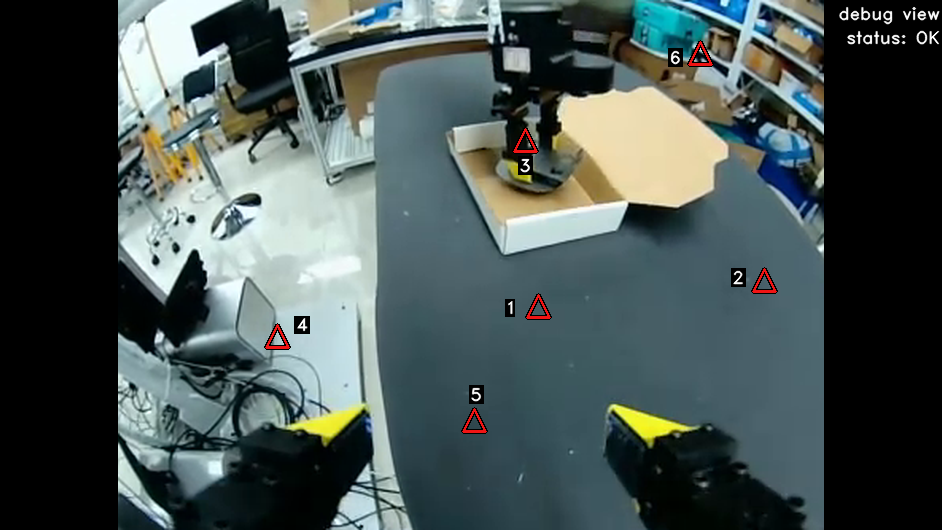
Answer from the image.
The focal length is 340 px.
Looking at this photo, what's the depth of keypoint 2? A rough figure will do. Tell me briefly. 0.31m from the camera.
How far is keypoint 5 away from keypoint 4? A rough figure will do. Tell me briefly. Around 1.02m, point to point.
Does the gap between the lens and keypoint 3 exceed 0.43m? No.
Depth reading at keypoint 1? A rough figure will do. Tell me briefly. 0.30m.
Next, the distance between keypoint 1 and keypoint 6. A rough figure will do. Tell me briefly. Around 3.40m.
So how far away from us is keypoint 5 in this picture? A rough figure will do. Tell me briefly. 0.23m, roughly.
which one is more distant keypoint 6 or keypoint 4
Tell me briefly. Farther: keypoint 6
